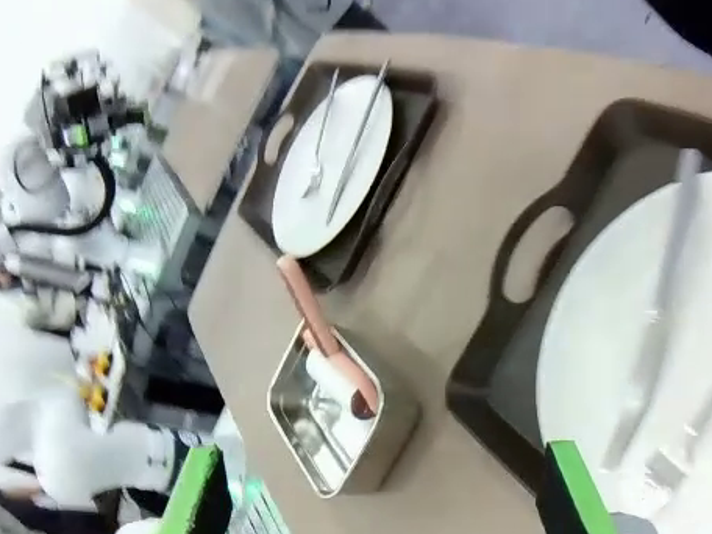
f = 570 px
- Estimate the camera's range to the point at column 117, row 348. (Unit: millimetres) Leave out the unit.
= 2063
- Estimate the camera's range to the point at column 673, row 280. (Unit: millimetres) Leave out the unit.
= 333
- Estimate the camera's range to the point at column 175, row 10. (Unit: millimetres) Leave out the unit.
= 2539
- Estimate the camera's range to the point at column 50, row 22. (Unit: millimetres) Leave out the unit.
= 3149
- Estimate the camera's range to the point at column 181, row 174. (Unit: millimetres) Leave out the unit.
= 2204
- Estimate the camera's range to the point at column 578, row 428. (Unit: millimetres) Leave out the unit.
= 353
